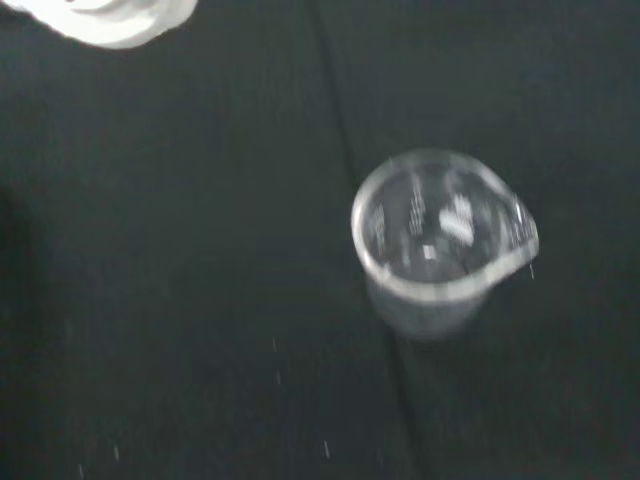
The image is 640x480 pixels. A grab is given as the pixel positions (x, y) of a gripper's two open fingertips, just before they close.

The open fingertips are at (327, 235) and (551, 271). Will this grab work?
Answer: Yes

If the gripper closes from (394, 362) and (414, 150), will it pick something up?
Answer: Yes

